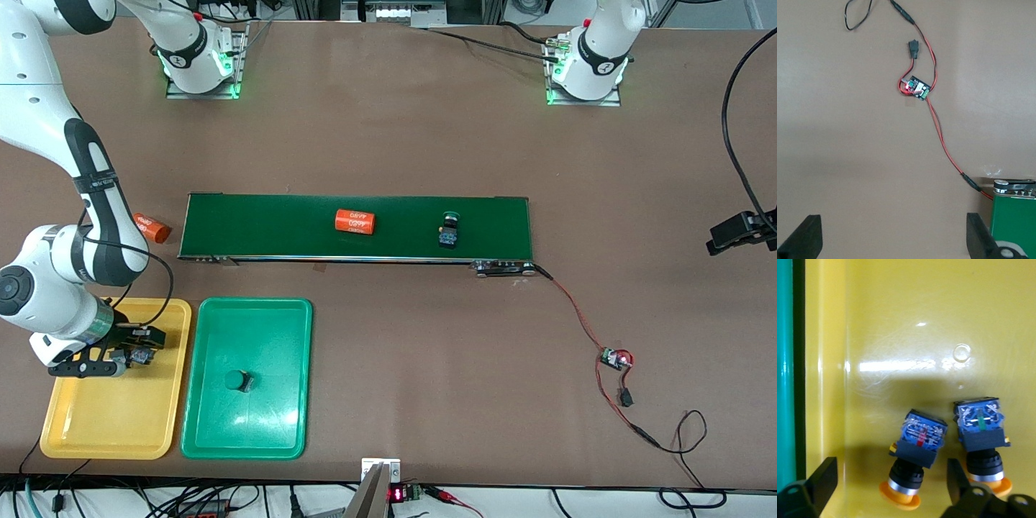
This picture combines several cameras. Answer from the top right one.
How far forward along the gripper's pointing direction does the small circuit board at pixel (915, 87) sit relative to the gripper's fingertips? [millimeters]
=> Roughly 380 mm.
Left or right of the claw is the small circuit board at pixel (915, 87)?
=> Right!
